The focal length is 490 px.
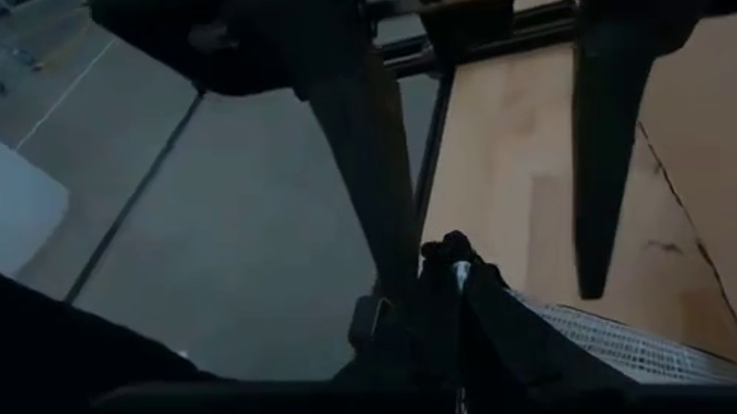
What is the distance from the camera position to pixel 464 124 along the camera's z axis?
635 mm

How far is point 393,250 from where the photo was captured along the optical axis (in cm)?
12.0

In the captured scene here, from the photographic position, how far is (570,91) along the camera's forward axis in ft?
1.914

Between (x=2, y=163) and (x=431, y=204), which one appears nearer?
(x=431, y=204)

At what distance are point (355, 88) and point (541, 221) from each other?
0.413 m

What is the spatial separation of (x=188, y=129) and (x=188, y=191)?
0.548m

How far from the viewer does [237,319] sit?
5.533 feet

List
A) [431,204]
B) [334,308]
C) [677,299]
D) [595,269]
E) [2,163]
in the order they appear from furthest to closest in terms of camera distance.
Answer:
[2,163]
[334,308]
[431,204]
[677,299]
[595,269]

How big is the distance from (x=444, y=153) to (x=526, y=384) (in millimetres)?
573

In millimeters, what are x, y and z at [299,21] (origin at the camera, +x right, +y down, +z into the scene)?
(-16, -44, 119)

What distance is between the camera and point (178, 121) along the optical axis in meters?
2.750

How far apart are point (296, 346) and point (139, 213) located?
50.40 inches

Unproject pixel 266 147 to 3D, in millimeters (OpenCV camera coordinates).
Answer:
(-455, -270, 2272)

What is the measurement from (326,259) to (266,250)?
28.6 centimetres

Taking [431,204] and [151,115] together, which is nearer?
[431,204]

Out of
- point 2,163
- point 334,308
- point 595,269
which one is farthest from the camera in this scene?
point 2,163

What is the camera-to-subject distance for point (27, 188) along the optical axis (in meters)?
2.356

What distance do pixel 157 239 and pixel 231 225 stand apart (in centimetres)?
39.7

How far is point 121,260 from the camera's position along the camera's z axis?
2.207 m

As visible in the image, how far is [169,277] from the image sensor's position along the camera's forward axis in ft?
6.519

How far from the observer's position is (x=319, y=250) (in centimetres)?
171.9

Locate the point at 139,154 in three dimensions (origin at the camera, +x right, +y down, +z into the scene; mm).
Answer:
(-1190, -273, 2671)

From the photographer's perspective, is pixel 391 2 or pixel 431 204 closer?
pixel 391 2
